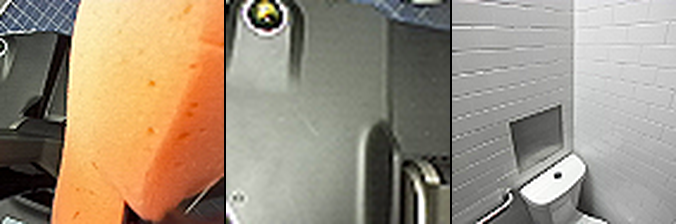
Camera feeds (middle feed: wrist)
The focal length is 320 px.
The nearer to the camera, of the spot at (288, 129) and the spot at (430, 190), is the spot at (430, 190).
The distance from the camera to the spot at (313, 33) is 0.471m.
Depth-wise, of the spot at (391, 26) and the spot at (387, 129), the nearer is the spot at (387, 129).
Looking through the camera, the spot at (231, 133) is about 0.416m away.
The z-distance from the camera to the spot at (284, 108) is 0.436m.
